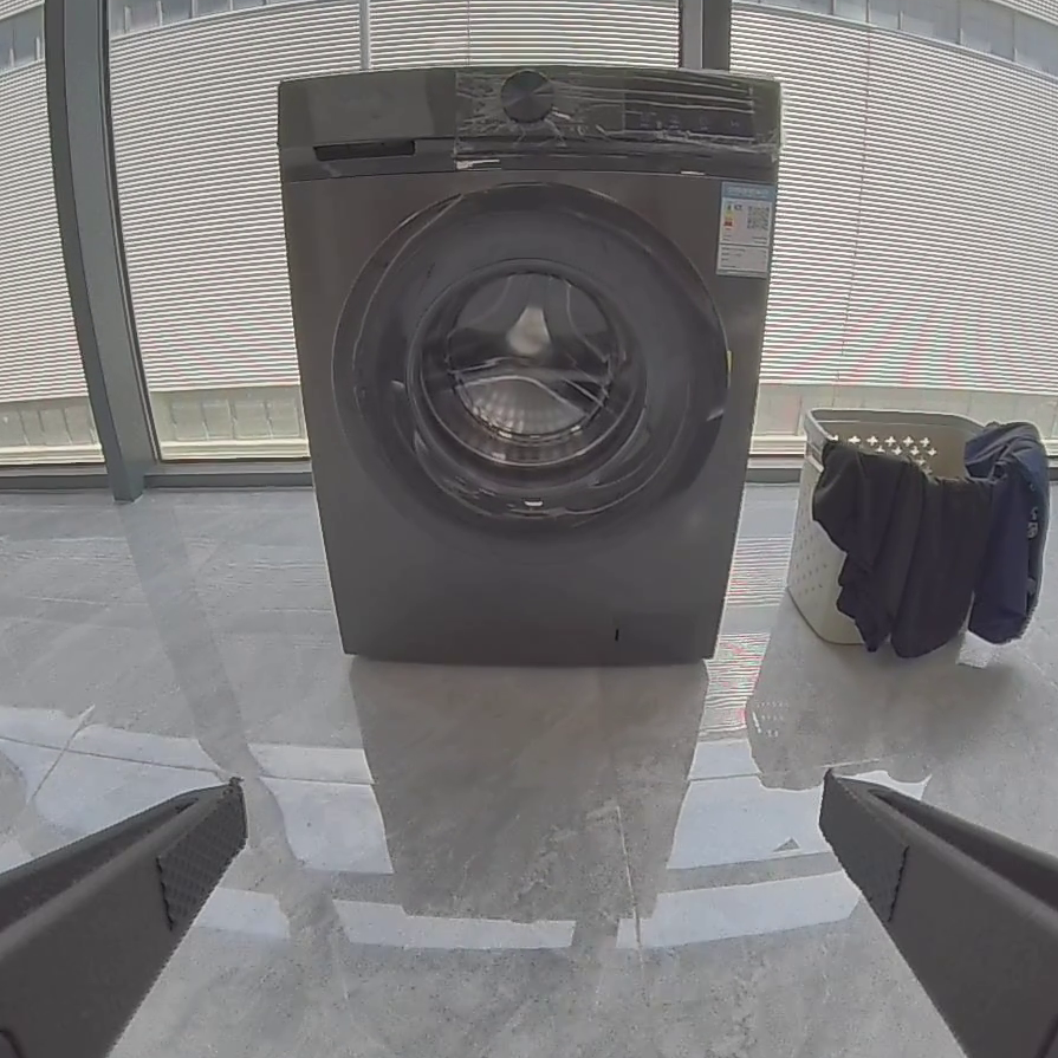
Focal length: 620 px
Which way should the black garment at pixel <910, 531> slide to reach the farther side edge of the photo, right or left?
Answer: left
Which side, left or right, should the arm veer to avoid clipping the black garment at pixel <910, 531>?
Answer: left
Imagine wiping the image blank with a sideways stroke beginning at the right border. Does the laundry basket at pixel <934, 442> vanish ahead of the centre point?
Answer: yes
